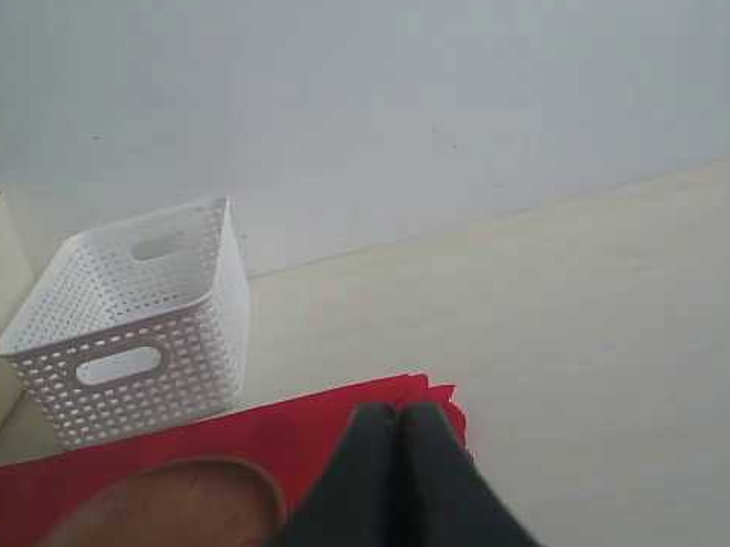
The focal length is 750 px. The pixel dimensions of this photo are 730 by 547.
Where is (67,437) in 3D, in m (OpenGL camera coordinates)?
(-0.198, -0.109, -0.518)

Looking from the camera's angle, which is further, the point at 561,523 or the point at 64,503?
the point at 64,503

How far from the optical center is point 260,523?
1.327ft

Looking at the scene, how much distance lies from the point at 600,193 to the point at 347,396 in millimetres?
350

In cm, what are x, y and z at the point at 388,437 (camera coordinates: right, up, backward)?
(0.3, -2.2, -10.3)

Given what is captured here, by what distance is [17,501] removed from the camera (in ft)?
1.568

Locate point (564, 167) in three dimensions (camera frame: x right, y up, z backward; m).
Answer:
(0.182, 0.097, -0.681)

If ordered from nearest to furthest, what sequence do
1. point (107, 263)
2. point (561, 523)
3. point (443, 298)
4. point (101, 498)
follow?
point (561, 523), point (101, 498), point (443, 298), point (107, 263)

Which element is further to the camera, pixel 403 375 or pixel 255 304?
pixel 255 304

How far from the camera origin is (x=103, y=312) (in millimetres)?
679

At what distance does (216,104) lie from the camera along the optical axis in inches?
25.09

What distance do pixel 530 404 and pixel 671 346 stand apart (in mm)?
101

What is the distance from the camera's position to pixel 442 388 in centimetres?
47.1

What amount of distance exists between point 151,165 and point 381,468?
61.0cm

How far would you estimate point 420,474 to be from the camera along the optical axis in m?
0.093

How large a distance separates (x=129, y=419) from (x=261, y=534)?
16.3cm

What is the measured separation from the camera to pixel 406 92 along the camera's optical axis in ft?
2.094

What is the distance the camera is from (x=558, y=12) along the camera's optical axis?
0.612 m

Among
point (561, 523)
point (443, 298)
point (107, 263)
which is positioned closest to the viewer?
point (561, 523)

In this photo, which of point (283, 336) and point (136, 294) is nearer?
point (283, 336)

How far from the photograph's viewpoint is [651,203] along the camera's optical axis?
0.654m

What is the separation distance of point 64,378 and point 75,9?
0.293 metres

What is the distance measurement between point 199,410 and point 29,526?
0.119 meters
